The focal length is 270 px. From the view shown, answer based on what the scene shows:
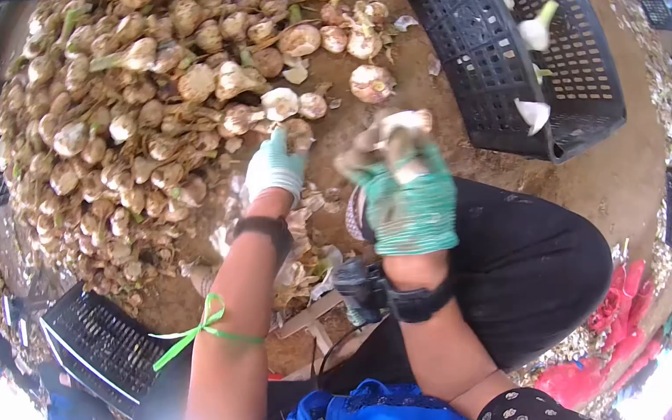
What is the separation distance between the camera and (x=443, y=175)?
20.4 cm

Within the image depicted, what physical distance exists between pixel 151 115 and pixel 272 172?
220mm

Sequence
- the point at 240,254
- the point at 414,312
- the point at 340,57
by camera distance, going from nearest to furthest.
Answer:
the point at 414,312, the point at 240,254, the point at 340,57

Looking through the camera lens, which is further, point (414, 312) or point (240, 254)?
point (240, 254)

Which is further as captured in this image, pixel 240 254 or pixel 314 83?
pixel 314 83

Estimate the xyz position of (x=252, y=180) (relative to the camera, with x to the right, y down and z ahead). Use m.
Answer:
(-0.111, -0.040, 0.345)

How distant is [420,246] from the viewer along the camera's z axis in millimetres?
190

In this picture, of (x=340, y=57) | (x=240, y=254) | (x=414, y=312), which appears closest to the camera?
(x=414, y=312)

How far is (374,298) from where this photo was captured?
0.227 metres

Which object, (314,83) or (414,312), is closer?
(414,312)

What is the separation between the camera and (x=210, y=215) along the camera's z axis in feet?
1.619

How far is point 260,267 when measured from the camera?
0.266m

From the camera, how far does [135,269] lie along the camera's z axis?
45.1cm

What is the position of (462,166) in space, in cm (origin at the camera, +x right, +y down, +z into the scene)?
(25.9, -9.2, 50.2)

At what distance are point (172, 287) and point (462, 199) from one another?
0.635 metres

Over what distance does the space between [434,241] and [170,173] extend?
15.11 inches

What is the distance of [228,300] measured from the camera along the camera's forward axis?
0.751 feet

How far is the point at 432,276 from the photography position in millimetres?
197

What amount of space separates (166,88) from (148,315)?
59.9cm

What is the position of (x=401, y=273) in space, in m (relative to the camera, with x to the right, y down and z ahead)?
(0.053, 0.051, 0.209)

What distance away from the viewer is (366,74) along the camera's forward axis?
1.303 ft

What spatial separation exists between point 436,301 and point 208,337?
0.201 meters

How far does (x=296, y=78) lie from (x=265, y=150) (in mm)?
176
